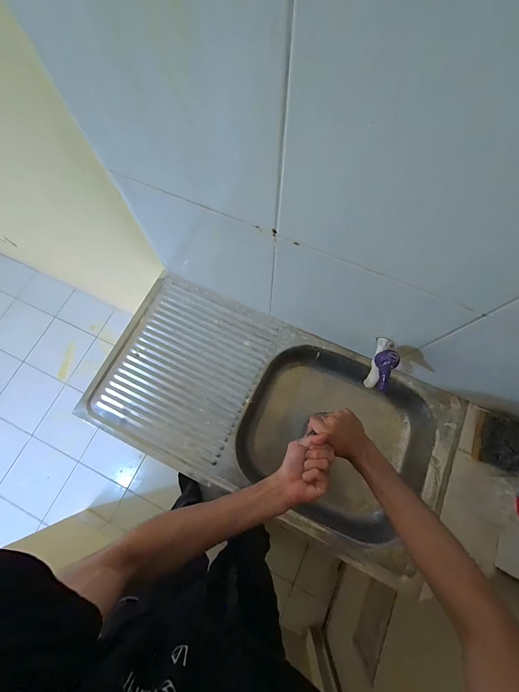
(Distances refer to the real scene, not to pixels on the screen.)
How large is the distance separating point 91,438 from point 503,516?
5.404ft

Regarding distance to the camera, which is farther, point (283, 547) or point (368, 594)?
point (283, 547)

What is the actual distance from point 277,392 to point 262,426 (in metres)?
0.10

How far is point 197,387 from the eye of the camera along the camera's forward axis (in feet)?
2.13

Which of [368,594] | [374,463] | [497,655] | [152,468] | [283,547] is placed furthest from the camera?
[152,468]

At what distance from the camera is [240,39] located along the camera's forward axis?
300 millimetres

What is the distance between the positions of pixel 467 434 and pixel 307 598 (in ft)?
3.65

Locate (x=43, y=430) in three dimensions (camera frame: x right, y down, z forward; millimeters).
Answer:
(-1141, 447, 1463)

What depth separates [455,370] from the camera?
0.55 metres

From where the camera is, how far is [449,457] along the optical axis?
593 mm

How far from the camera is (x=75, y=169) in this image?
1320 mm

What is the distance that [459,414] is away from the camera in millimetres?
615

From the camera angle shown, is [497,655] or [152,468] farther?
[152,468]

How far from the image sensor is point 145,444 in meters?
0.62

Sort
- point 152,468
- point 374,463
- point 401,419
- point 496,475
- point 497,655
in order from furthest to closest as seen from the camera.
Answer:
1. point 152,468
2. point 401,419
3. point 496,475
4. point 374,463
5. point 497,655

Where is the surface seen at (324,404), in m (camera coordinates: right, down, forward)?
(0.177, 0.159, 0.757)

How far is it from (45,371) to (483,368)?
2.06m

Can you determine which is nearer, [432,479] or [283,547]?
[432,479]

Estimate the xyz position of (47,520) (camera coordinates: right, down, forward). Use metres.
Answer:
(-1.035, 0.856, 1.354)

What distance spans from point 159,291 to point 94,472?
3.994 ft

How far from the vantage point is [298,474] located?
457mm

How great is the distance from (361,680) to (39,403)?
6.421 feet

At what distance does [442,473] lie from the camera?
0.58 meters
